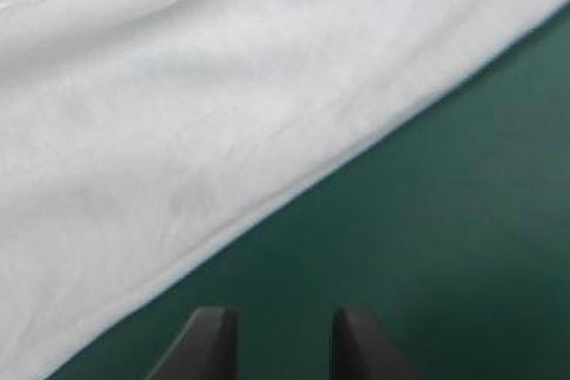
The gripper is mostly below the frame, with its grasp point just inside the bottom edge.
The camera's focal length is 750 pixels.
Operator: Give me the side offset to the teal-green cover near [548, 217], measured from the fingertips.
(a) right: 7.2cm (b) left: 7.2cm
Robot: (a) right: 7.2cm
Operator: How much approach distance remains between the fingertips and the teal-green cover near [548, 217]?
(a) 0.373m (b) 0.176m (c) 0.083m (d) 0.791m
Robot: (c) 0.083m
